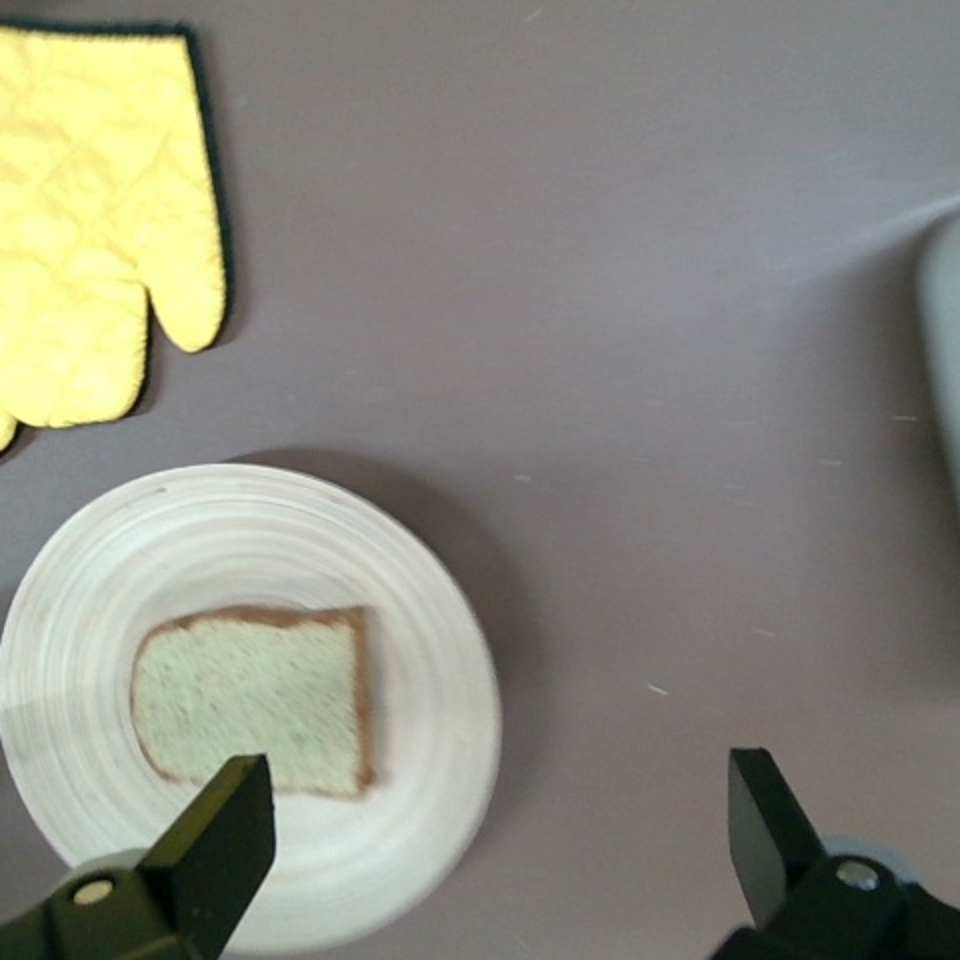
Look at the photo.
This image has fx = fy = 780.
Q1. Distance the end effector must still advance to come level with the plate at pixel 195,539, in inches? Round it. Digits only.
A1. 12

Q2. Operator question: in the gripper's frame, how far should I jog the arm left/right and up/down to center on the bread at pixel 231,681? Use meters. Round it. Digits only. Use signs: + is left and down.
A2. [0.18, 0.10]

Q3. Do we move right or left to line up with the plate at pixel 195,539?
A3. left

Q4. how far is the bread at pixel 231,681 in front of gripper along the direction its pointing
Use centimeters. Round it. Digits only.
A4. 30

